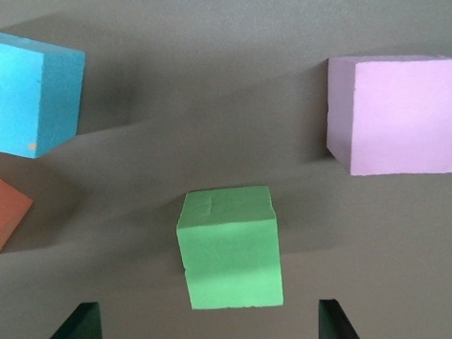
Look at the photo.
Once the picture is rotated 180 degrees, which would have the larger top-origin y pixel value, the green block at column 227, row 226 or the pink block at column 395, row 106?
The pink block.
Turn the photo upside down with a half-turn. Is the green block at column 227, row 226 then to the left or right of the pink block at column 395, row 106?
Right.
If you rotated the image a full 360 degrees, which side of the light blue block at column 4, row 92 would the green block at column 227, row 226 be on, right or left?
Right.
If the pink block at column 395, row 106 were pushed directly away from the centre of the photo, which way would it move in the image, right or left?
Right.
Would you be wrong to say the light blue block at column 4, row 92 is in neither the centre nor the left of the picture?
Yes.
